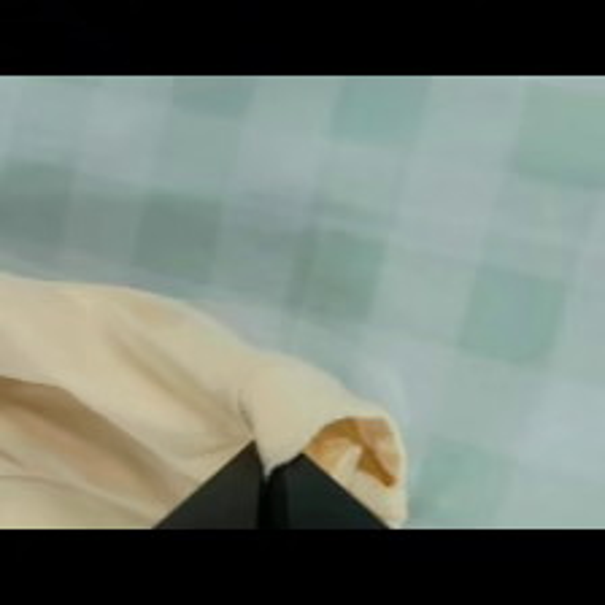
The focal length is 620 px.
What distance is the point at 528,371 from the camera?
0.878 ft

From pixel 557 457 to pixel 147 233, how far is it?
8.35 inches

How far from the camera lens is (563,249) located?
0.864 feet

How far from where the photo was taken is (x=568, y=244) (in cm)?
26.3

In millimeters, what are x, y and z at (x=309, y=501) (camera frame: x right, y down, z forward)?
(11, 39, 145)

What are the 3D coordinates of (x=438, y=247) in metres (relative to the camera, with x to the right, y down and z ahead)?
(0.078, -0.040, 0.274)

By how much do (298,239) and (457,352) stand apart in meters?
0.088

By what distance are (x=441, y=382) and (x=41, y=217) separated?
210 millimetres

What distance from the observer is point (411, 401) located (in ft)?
0.914

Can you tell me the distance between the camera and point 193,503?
0.143 meters

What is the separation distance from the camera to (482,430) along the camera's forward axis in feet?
0.896

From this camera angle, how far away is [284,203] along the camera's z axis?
0.287m

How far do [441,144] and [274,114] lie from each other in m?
0.077

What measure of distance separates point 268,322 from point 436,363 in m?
0.078

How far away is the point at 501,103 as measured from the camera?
26.8 centimetres

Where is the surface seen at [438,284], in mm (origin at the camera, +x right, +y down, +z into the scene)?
(78, -23, 274)

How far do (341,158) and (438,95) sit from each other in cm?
4.9

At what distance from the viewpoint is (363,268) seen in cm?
28.1
